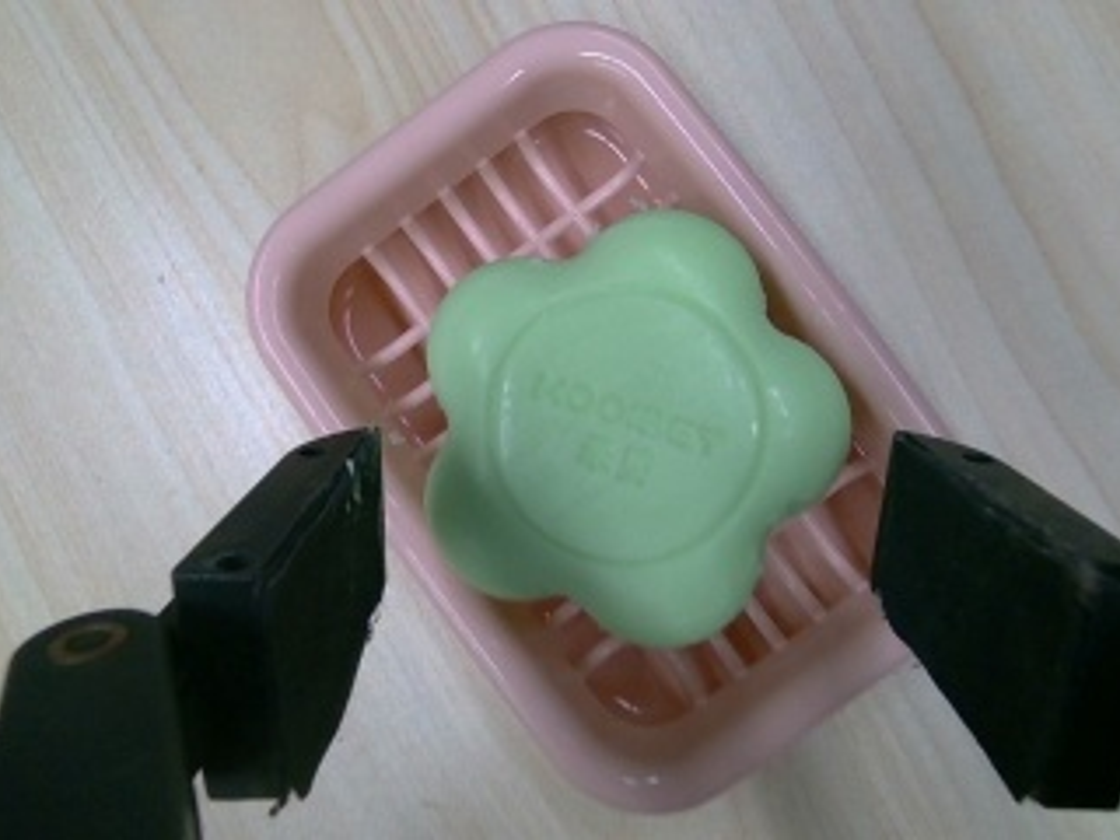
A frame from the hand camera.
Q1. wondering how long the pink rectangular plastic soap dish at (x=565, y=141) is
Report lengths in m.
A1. 0.120 m

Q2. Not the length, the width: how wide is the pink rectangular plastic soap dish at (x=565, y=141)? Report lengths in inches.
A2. 3.3 in

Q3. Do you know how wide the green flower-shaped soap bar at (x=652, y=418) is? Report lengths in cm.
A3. 5.7 cm

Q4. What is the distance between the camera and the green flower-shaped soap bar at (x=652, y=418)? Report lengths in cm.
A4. 10.5 cm

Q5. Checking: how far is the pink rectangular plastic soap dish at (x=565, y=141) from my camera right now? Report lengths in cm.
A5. 14.2 cm

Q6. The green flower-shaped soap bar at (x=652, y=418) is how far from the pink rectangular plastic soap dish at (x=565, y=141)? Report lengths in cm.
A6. 6.5 cm

